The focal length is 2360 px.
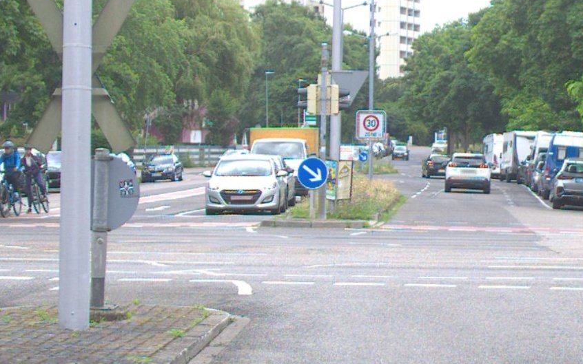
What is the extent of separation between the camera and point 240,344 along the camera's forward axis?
56.4 ft

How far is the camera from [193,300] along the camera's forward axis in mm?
20817

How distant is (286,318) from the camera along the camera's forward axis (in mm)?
19005

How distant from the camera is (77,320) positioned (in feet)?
59.4

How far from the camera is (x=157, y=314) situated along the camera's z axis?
18969 mm

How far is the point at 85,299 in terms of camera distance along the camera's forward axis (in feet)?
67.9

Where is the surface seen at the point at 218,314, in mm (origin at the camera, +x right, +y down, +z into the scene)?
(-582, 1052, 18902)

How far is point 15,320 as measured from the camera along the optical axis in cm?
1815

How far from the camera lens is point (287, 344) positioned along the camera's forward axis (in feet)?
56.4

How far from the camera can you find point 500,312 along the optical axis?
64.4 feet
